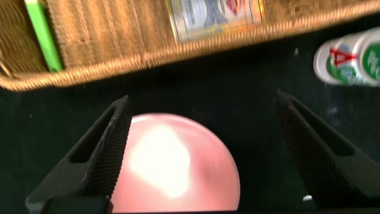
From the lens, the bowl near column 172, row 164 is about 0.244 m away.
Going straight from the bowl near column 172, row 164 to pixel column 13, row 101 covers 0.204 m.
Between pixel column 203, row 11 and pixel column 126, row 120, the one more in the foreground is pixel column 126, row 120.
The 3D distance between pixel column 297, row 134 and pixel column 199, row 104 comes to 0.149 m.
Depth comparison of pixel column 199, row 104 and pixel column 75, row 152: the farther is pixel column 199, row 104.
